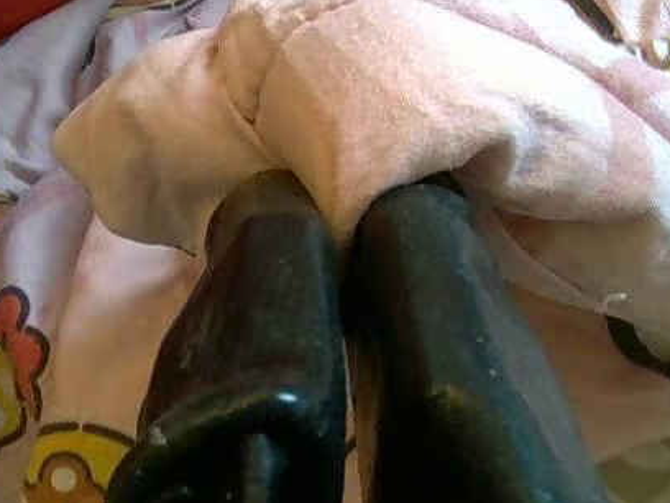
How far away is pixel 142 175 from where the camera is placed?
0.360ft

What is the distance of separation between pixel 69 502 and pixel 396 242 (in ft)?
0.783

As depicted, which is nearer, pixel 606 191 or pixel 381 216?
pixel 381 216

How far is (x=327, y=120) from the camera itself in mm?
79

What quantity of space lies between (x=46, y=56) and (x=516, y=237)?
35.4 cm

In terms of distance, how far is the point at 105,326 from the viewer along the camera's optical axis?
10.68 inches

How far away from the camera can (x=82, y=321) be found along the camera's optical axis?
0.271 m

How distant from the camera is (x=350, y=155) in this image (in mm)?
75

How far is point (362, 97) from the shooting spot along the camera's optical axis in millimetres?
80

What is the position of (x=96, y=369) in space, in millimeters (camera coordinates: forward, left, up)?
(265, 98, -48)

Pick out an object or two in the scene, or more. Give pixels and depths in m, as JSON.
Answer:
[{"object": "pink blanket", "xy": [367, 69], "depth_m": 0.083}]

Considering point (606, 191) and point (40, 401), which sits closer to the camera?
point (606, 191)

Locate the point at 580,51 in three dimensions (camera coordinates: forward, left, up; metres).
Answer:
(0.111, -0.041, 0.034)

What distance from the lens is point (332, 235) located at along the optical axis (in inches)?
2.85

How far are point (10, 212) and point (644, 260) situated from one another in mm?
296

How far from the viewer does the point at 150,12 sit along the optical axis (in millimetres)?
374

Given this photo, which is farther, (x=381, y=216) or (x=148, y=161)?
(x=148, y=161)

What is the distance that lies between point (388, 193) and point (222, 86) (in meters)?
0.038
